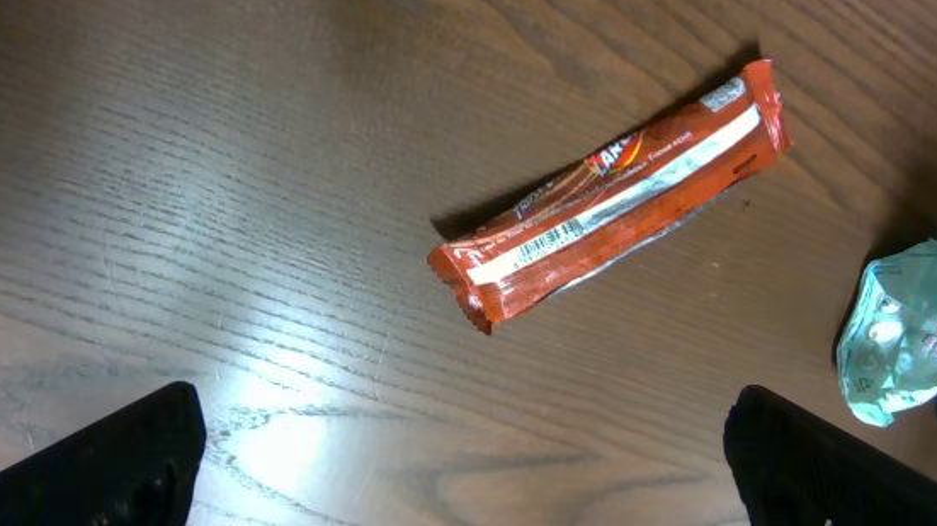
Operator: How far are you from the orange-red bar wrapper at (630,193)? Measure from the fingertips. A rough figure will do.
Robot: Approx. 17 centimeters
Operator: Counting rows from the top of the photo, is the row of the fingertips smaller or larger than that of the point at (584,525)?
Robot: Smaller
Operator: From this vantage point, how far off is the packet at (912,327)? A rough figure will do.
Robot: Approx. 30 centimeters
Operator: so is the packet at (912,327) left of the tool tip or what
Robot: No
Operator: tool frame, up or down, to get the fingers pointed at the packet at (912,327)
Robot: Down
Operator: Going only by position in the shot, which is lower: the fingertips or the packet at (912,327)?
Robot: The fingertips
